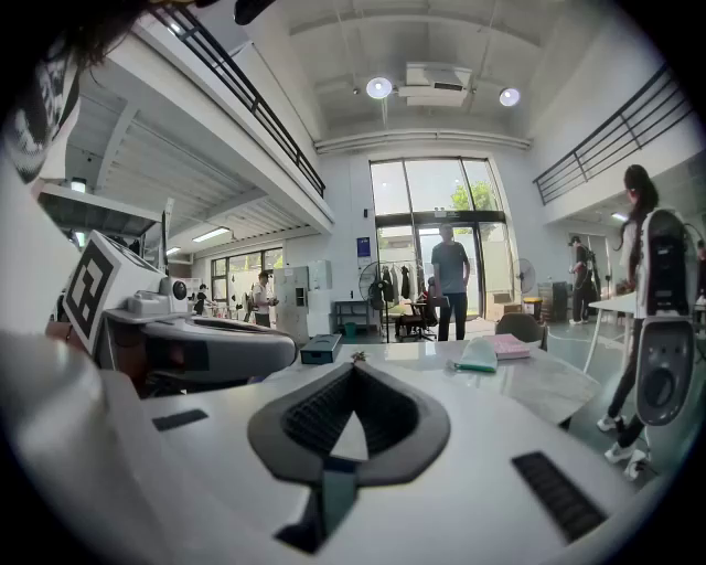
point (502, 254) depth (cm): 327
more distant of point (314, 231) / the pouch seen at (478, 354): point (314, 231)
point (227, 342) camera range (cm): 8
point (320, 308)/point (322, 196) closer to camera: point (320, 308)
more distant: point (215, 291) or point (375, 289): point (215, 291)
point-to-point distance the pouch seen at (478, 354)–point (375, 289) (cm): 288
line length point (215, 291) to point (314, 231) (cm): 412
point (322, 196) → point (320, 308) length (cm): 274
